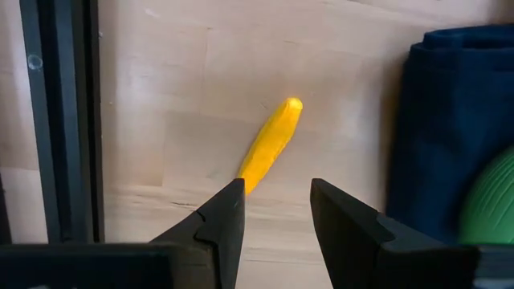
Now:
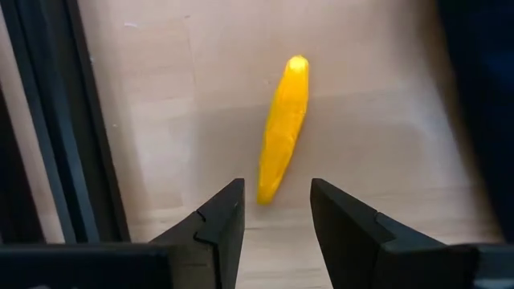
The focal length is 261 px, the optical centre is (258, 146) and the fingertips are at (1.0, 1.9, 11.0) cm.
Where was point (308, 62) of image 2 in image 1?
[302, 105]
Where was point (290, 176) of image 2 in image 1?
[263, 183]
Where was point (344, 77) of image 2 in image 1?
[323, 122]
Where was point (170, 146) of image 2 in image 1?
[161, 134]
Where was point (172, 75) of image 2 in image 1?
[180, 75]
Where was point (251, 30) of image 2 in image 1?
[264, 62]
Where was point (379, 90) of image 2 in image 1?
[343, 137]
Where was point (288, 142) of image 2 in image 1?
[269, 161]
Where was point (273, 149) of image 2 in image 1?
[256, 164]
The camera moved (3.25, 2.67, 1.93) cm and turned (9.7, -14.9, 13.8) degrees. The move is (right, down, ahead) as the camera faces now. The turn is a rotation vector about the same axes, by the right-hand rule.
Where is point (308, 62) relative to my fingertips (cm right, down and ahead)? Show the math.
Same point in image 1: (302, 105)
Lens distortion: small
Without the rotation = (302, 105) rotated by (-9.7, 14.9, -13.8) degrees = (368, 130)
Shift in y = 130 − 62 = 68 px
Pixels from centre = 130 − 146 = -16 px
Depth = (focal length × move down − pixels from centre × move ahead) ÷ shift = (261 × 2.67 − (-16) × 1.93) ÷ 68 = (696.87 − (-30.88)) ÷ 68 = 727.75 ÷ 68 = 10.7 cm
Right of the camera = (x − centre x) × depth ÷ focal length = (308 − 258) × 10.7 ÷ 261 = 2.0 cm
Down from the camera = (y − centre y) × depth ÷ focal length = (62 − 146) × 10.7 ÷ 261 = -3.4 cm
Offset = (right, down, depth) − fingertips = (2.0, -3.4, 10.7) − (1.0, 1.9, 11.0) = (1.0, -5.3, -0.3) cm
Between the fingers? no
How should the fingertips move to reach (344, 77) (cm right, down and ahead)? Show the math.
Same point in image 1: (323, 122)
Lens distortion: small
Without the rotation = (323, 122) rotated by (-9.7, 14.9, -13.8) degrees = (397, 141)
Shift in y = 141 − 77 = 64 px
Pixels from centre = 141 − 146 = -5 px
Depth = (focal length × move down − pixels from centre × move ahead) ÷ shift = (261 × 2.67 − (-5) × 1.93) ÷ 64 = (696.87 − (-9.65)) ÷ 64 = 706.52 ÷ 64 = 11.0 cm
Right of the camera = (x − centre x) × depth ÷ focal length = (344 − 258) × 11.0 ÷ 261 = 3.6 cm
Down from the camera = (y − centre y) × depth ÷ focal length = (77 − 146) × 11.0 ÷ 261 = -2.9 cm
Offset = (right, down, depth) − fingertips = (3.6, -2.9, 11.0) − (1.0, 1.9, 11.0) = (2.6, -4.8, 0.0) cm
Between the fingers? no
